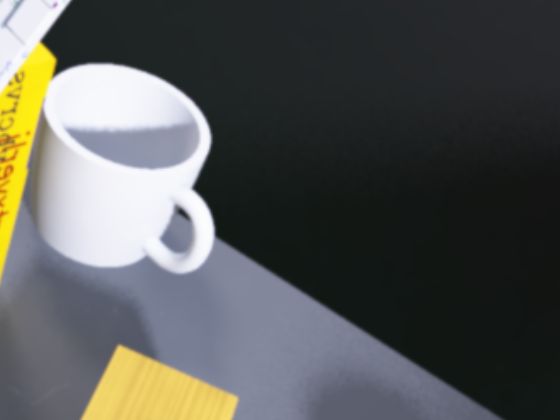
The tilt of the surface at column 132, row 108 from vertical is 3°.
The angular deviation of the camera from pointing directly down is 52°.
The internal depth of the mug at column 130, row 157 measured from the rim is 0.070 m.
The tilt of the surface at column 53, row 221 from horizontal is 80°.
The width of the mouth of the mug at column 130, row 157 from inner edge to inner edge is 0.076 m.
